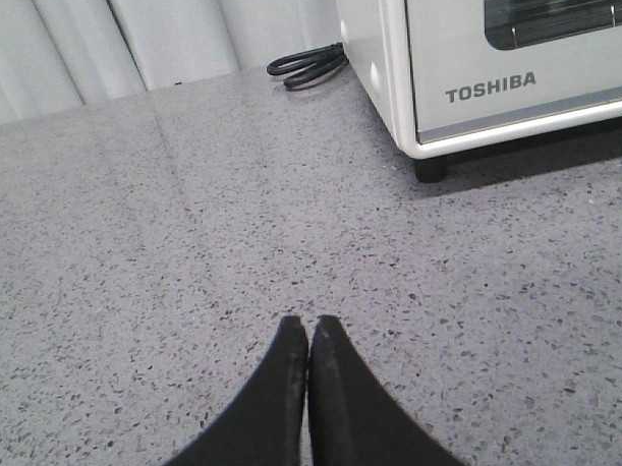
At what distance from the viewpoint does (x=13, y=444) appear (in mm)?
190

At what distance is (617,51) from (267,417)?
0.763ft

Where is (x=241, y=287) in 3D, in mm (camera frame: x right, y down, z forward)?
(-33, 26, 237)

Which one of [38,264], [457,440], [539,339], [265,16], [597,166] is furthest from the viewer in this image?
[265,16]

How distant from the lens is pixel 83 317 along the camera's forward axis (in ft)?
0.801

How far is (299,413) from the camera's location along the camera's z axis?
2.99 inches

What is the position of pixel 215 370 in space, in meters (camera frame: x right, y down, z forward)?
(-0.037, 0.053, 0.198)

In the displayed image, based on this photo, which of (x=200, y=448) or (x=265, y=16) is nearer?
(x=200, y=448)

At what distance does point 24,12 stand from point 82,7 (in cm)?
6.1

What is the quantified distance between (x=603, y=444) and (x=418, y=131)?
148 millimetres

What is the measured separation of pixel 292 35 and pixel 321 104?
0.596 ft

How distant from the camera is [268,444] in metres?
0.067

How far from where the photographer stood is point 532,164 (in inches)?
10.59

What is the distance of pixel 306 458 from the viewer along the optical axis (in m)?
0.102

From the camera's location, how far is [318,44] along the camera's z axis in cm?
55.0

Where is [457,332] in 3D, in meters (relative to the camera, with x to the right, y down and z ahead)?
(0.054, 0.036, 0.188)

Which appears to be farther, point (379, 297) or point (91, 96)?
point (91, 96)

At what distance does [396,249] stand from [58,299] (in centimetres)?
17.4

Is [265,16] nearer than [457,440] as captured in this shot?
No

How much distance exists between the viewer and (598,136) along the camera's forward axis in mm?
277

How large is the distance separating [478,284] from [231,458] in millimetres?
162

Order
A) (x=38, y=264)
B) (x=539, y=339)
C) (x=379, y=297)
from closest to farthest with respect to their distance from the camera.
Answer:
(x=539, y=339) → (x=379, y=297) → (x=38, y=264)

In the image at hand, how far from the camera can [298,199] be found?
0.293 metres
